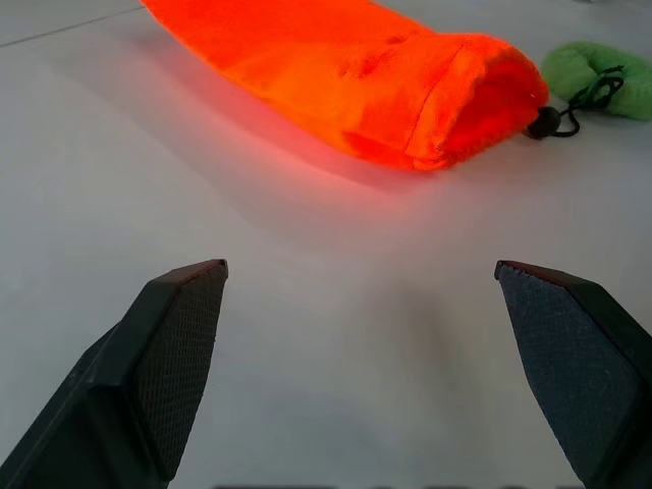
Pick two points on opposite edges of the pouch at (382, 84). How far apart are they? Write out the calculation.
Actual size ≈ 19.7 cm
Edge pixels: (153, 15), (524, 127)
Size in pixels = sqrt((524 - 153)^2 + (127 - 15)^2) = 388 px
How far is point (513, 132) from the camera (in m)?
0.21
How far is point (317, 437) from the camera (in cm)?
11.0
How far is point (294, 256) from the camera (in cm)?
15.7
